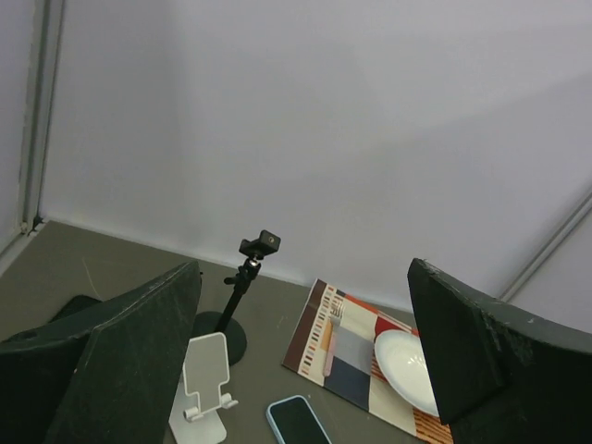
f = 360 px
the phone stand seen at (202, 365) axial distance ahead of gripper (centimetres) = 7.6
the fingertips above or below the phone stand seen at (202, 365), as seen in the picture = above
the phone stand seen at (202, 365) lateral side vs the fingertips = left
